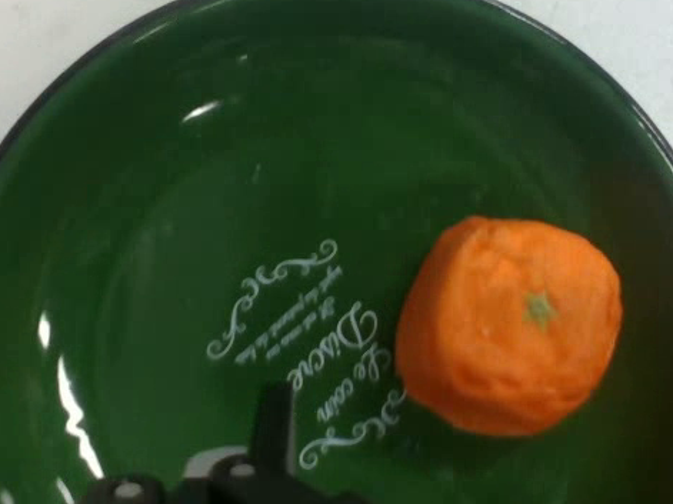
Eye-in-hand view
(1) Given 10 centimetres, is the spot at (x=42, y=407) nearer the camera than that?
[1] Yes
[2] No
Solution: [2]
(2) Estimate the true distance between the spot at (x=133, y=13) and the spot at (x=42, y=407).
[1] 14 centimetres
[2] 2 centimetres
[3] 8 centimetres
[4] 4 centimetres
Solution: [1]
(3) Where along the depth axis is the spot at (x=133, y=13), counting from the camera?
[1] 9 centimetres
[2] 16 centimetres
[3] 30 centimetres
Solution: [3]
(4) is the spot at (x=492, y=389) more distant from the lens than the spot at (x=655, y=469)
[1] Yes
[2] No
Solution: [2]
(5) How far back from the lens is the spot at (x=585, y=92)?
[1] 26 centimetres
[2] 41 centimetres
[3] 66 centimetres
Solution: [1]
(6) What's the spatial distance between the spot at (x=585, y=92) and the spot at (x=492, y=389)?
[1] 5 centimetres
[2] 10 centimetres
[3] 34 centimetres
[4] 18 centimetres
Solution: [2]
